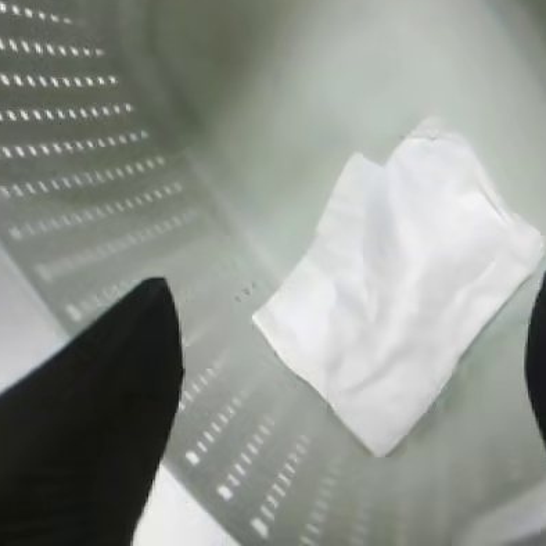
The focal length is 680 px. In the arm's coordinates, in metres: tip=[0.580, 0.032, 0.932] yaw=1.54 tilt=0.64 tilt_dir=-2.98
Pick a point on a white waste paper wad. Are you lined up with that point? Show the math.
White waste paper wad: at (420, 254)
Going straight down, the gripper lands at: (408, 326)
Offset right in the image: about 0.006 m
Offset up in the image: about 0.029 m
Image right, in the arm's axes = (cos(yaw), sin(yaw)) = (cos(1.54), sin(1.54)) = (0.031, 1.000)
Image up, in the arm's axes = (-sin(yaw), cos(yaw)) = (-1.000, 0.031)
Move = offset right * image right + offset up * image up = 0.006 * (0.031, 1.000) + 0.029 * (-1.000, 0.031) = (-0.029, 0.007) m
Goal = tip + move = (0.580, 0.032) + (-0.029, 0.007) = (0.551, 0.039) m
Distance to move = sqrt((-0.029)^2 + 0.007^2) = 0.030 m
Lined up (within 0.02 m)? 0.030 >= 0.02, so no
